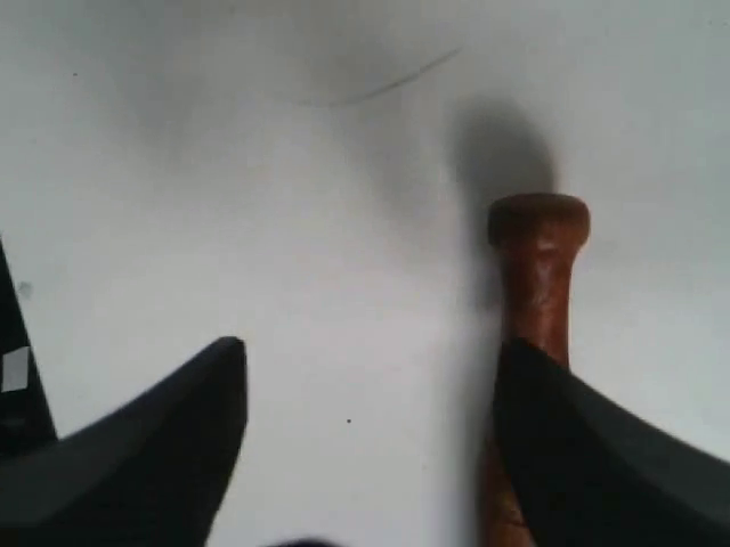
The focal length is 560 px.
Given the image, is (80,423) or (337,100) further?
(80,423)

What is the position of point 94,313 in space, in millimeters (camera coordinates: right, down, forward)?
(-87, 20, 183)

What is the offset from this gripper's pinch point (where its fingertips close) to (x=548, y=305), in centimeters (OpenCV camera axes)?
(4.3, -2.1, 1.5)

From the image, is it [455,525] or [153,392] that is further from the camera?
[455,525]

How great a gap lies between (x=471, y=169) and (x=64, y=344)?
142 mm

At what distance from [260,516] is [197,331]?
68mm

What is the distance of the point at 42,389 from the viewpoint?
0.624 feet

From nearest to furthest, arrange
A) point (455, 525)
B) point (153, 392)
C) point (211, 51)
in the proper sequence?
point (153, 392) < point (211, 51) < point (455, 525)

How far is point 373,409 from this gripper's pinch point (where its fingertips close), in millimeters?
59

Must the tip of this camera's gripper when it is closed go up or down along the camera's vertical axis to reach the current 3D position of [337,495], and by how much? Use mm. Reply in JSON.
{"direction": "down", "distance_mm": 46}

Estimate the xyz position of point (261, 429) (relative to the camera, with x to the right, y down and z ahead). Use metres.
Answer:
(-0.033, 0.058, 0.184)

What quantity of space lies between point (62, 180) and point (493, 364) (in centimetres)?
14.2

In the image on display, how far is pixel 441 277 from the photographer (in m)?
0.164

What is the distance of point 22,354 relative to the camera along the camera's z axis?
0.621ft

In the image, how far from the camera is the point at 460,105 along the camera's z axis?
5.99 inches

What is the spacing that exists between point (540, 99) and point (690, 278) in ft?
0.210

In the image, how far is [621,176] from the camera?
15.1 centimetres

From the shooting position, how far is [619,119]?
0.484ft

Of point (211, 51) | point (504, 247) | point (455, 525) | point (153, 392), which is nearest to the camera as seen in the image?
point (153, 392)

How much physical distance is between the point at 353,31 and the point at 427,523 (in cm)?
15.2

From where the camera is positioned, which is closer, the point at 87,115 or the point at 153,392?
the point at 153,392

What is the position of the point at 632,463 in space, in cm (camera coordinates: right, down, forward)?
(3.3, 2.6, 7.0)

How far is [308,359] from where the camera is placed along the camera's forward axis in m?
0.176

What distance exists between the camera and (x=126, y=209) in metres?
0.173

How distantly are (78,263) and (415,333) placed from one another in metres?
0.108

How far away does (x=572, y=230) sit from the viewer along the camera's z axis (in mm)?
132

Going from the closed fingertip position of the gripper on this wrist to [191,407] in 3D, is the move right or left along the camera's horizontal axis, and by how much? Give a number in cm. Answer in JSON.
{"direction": "left", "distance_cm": 2.9}
